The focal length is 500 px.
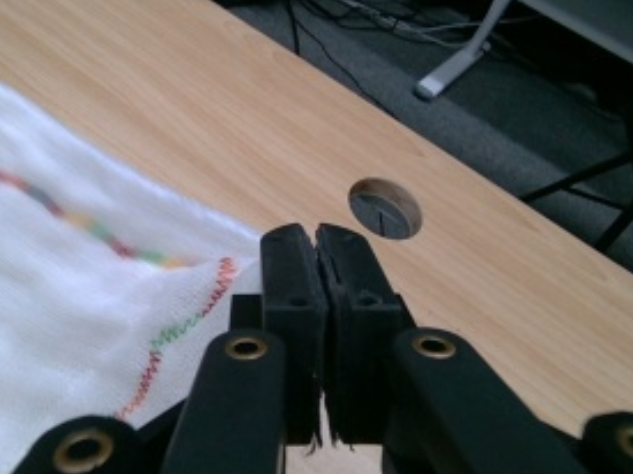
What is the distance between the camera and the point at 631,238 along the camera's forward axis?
1539 mm

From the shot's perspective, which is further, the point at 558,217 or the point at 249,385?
the point at 558,217

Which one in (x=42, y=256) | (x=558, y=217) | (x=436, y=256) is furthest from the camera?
(x=558, y=217)

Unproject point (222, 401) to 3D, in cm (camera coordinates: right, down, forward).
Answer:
(-1.1, 1.9, 5.8)

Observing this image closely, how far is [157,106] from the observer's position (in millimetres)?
310

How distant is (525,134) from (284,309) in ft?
5.945

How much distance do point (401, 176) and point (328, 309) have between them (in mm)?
275

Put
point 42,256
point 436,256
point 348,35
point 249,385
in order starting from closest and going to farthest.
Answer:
point 249,385
point 42,256
point 436,256
point 348,35

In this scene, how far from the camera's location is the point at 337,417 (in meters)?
0.080

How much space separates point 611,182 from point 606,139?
10.31 inches

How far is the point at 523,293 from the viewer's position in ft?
1.038

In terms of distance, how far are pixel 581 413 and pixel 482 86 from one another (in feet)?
5.638

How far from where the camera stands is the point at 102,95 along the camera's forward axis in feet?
0.985

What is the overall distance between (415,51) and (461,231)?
1.636 meters

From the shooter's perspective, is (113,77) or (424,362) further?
(113,77)

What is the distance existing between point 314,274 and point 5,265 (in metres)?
0.180

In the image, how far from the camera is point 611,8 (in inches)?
63.32

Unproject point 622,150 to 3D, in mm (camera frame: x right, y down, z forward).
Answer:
(1066, -304, 1851)

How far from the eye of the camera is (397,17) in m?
1.855

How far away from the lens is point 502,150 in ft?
5.319

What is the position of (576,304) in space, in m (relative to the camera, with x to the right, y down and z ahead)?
(0.159, 0.042, 0.325)

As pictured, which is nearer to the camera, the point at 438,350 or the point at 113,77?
the point at 438,350

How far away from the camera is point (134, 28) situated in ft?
1.146
